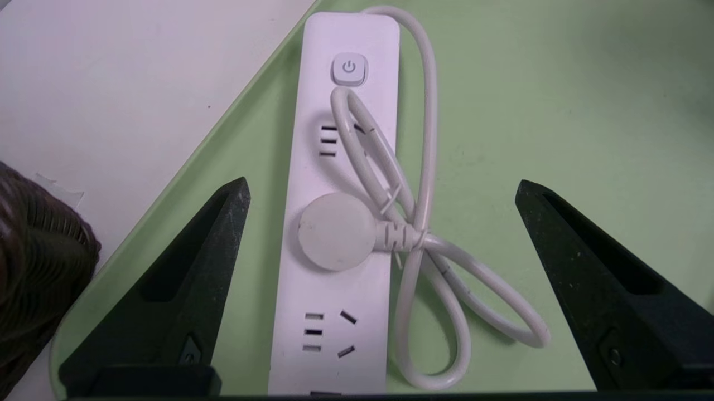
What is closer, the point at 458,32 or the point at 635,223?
the point at 635,223

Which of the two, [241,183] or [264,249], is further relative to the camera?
[264,249]

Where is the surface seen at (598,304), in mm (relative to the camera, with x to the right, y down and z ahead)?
(56, 24, 82)

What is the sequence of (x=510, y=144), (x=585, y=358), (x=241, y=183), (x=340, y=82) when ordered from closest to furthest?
(x=585, y=358)
(x=241, y=183)
(x=340, y=82)
(x=510, y=144)

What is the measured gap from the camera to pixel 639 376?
2.76 inches

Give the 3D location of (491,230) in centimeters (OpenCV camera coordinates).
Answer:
(7.1, 1.5, 18.9)

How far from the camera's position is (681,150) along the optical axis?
0.645 feet

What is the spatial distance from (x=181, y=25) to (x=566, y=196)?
0.248m

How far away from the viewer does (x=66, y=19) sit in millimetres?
223

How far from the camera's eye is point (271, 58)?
0.200 m

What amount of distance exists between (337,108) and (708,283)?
0.676ft

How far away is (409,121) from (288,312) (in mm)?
120

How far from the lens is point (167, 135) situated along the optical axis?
20.3 centimetres

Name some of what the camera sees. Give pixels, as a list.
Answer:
- looped cord [430,268]

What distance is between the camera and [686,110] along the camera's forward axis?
201mm

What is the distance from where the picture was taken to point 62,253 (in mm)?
143

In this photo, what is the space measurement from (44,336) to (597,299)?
0.226 meters

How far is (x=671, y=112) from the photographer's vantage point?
0.201 meters
